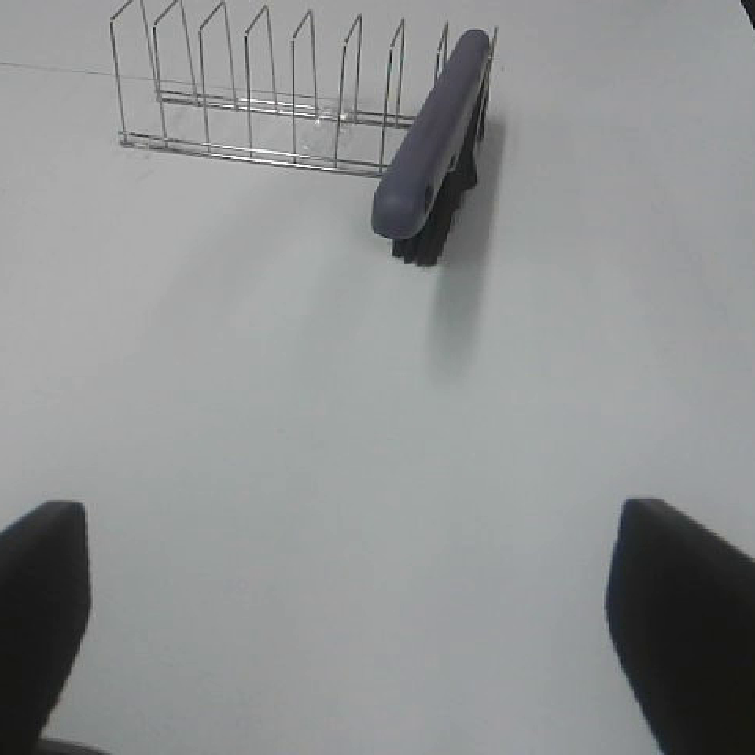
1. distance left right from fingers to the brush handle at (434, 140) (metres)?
right: 0.051 m
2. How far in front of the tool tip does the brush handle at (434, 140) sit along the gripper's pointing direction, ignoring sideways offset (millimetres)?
320 mm
